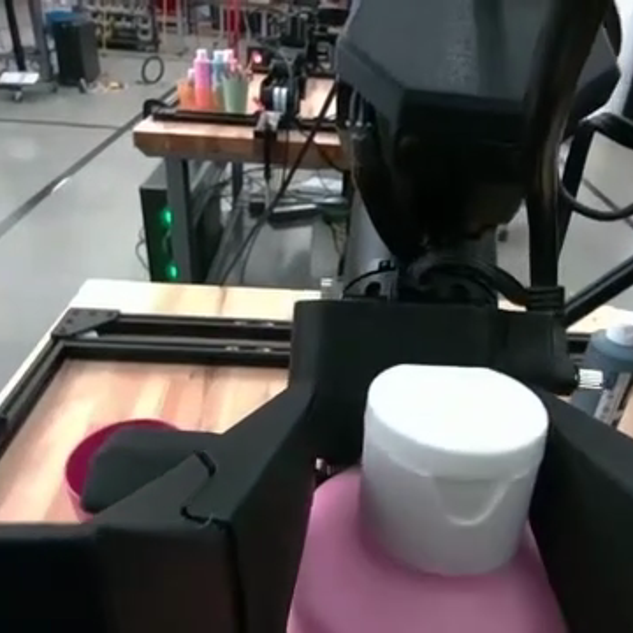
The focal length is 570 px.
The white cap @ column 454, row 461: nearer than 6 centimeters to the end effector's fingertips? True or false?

True.

